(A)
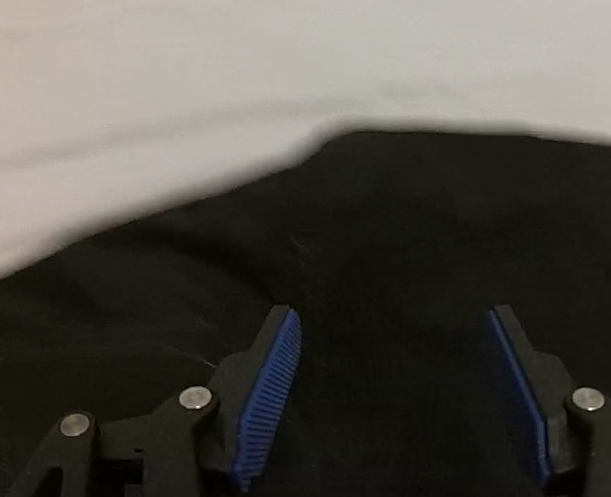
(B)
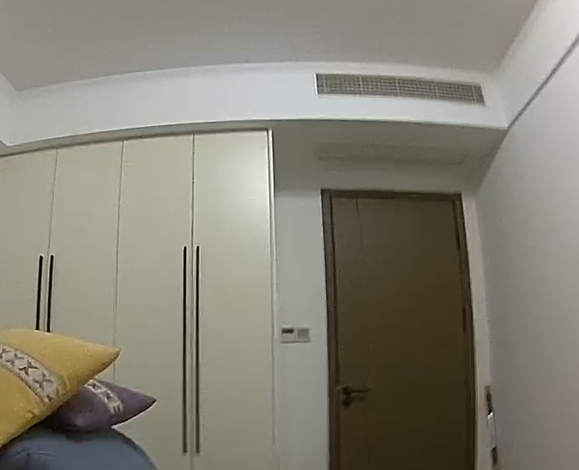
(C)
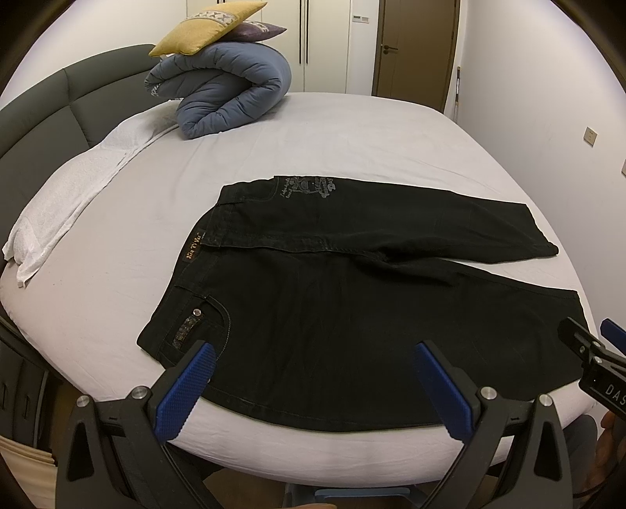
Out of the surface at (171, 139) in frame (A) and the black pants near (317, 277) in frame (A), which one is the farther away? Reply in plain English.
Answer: The surface at (171, 139) in frame (A) is further.
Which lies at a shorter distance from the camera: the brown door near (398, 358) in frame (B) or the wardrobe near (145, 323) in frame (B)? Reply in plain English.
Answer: The wardrobe sits closer.
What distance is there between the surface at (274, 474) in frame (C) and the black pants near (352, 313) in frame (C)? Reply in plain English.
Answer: About 21.0 cm.
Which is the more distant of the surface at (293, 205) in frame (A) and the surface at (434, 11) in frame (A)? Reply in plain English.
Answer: I'd go with the surface at (434, 11) in frame (A).
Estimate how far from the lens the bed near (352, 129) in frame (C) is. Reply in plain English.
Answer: 69.2 cm, roughly.
